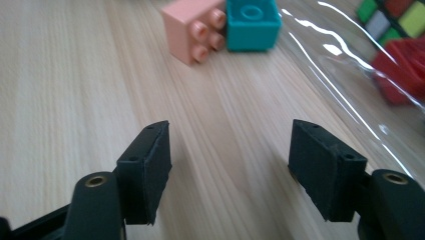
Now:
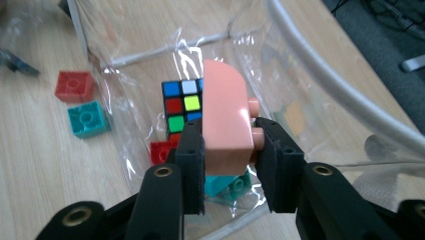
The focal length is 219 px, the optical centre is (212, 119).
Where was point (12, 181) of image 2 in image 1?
[146, 116]
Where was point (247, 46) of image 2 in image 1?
out of view
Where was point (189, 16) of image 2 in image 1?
out of view
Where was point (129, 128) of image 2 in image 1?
[311, 44]
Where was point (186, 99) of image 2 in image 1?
out of view
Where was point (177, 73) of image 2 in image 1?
out of view
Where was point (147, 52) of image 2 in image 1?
out of view
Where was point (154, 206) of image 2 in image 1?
on the gripper
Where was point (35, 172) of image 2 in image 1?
[180, 103]
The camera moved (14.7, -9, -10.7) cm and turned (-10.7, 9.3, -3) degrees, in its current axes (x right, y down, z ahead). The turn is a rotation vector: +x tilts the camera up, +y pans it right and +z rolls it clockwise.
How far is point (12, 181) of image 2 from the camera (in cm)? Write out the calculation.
Match in image 1: (146, 116)
Lens distortion: small
With the camera's turn undone = (146, 116) rotated by (10.7, -9.3, 3) degrees = (104, 68)
Disparity in y = 68 - 181 = -113 px
Pixels from centre = 68 - 119 = -51 px
Depth = (focal length × move down - pixels from centre × move ahead) / disparity = (219 × (-9) - (-51) × (-10.7)) / (-113) = (-1971 - 545.7) / (-113) = -2516.7 / (-113) = 22.3 cm
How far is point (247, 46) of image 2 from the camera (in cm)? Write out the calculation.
Match in image 1: out of view, so can't triangulate
Estimated depth ≈ 33.1 cm
